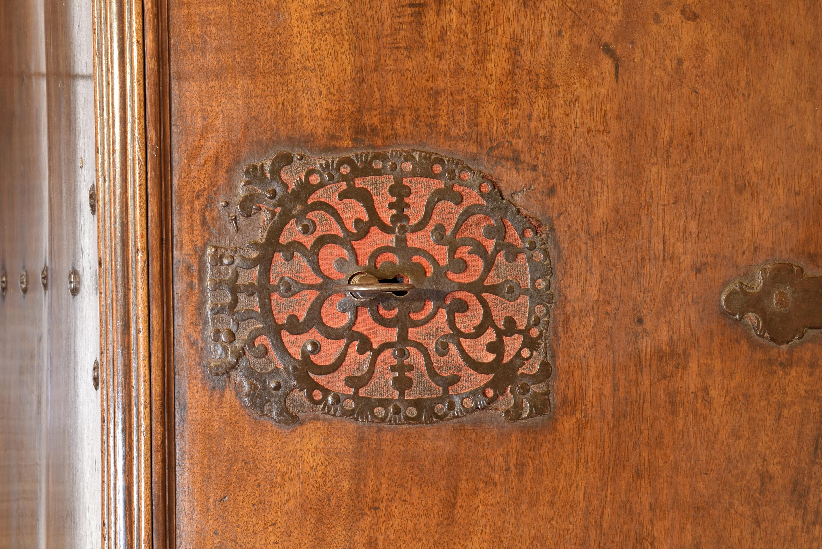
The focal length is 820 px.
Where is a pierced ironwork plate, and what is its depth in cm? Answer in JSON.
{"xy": [385, 331], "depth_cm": 38.2}
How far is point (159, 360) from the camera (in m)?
0.372
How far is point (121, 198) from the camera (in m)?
0.368
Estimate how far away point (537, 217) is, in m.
0.388
